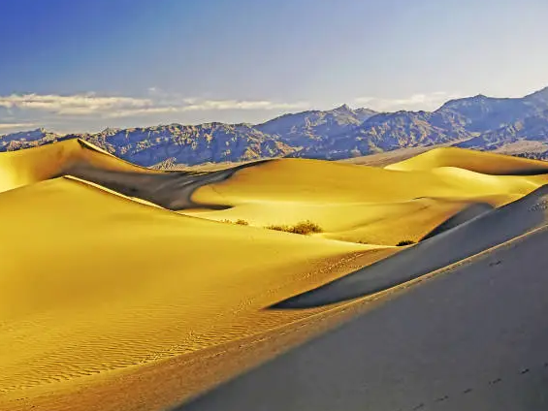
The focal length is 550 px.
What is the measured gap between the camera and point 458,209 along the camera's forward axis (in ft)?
106

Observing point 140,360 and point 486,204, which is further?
point 486,204

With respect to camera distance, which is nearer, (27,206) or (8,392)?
(8,392)

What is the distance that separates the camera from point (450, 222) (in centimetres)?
2958

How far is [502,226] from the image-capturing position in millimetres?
15069

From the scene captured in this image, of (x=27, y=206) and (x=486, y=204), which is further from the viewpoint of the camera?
(x=486, y=204)

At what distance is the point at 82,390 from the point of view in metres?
7.69

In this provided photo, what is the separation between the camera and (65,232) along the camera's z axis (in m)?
19.0

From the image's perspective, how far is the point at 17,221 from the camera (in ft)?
66.3

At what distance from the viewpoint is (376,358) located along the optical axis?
5.98 metres

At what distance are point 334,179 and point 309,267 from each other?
38.1 metres

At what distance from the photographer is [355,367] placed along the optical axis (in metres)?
5.88

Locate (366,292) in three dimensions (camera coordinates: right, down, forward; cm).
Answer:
(194, 183, 1165)

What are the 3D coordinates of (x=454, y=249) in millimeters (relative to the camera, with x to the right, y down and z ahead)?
(4545, 1112, 13944)

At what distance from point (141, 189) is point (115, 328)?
4551 cm

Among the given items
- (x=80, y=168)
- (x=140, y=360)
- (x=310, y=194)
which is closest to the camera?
(x=140, y=360)

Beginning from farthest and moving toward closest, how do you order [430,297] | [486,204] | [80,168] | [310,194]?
[80,168] → [310,194] → [486,204] → [430,297]

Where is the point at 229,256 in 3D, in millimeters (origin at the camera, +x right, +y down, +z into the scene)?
(-1353, 1544, 16761)

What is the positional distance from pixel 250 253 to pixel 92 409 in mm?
10688

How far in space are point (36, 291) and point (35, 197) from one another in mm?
10751

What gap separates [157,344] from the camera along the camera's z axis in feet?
33.4

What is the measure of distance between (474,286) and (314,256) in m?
9.84

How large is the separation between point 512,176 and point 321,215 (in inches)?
1721
